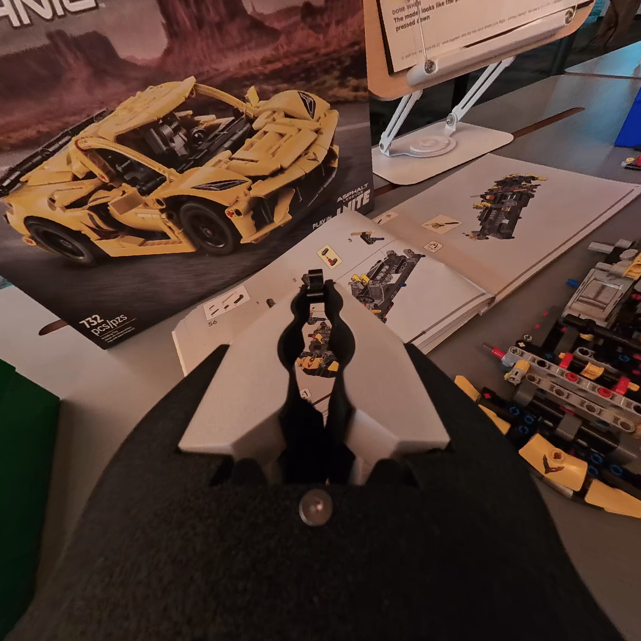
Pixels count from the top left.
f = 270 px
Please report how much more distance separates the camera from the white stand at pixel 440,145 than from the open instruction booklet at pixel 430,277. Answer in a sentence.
The extra depth of the white stand at pixel 440,145 over the open instruction booklet at pixel 430,277 is 19.4 cm.
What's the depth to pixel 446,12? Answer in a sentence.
Looking through the camera, pixel 446,12 is about 29.3 cm away.
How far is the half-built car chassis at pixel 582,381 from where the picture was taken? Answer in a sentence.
The half-built car chassis at pixel 582,381 has a depth from the camera of 16.7 cm.
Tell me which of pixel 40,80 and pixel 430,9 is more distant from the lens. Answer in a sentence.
Depth comparison of pixel 40,80 and pixel 430,9: the farther is pixel 430,9.
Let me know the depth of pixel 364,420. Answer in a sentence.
Pixel 364,420 appears at a camera distance of 7.0 cm.
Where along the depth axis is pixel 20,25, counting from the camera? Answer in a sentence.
From the viewpoint of this photo, pixel 20,25 is 16.2 cm away.
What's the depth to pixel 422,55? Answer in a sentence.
From where the picture was taken, pixel 422,55 is about 30.0 cm away.
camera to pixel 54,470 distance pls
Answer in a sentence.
From the viewpoint of this photo, pixel 54,470 is 22.4 cm away.
